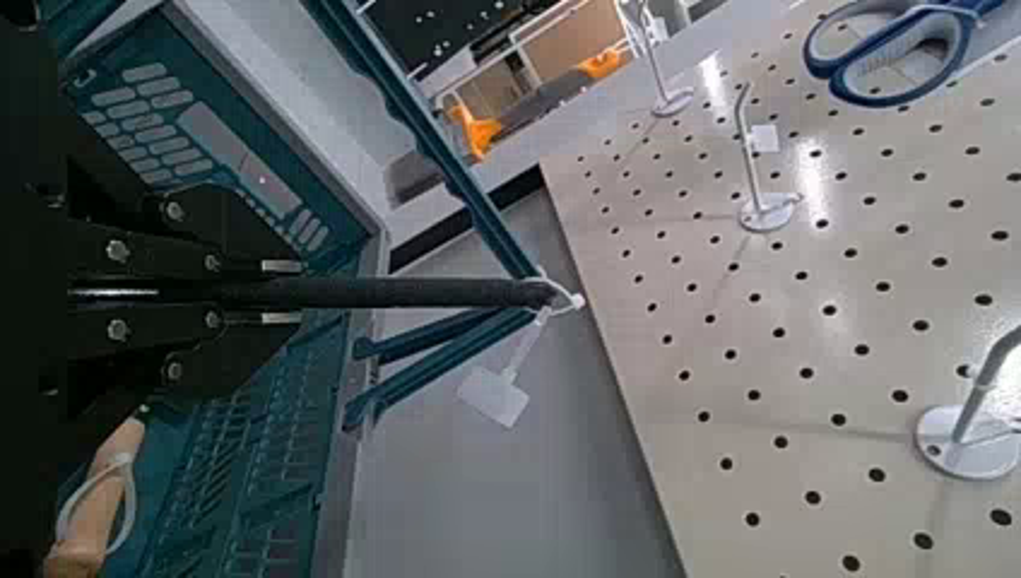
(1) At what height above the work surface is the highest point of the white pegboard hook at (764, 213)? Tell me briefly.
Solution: It reaches 0.067 metres.
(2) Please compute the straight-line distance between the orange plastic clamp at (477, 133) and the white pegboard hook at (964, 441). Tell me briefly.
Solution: Looks like 0.387 metres.
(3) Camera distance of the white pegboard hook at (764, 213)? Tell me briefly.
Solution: Close to 0.346 metres.
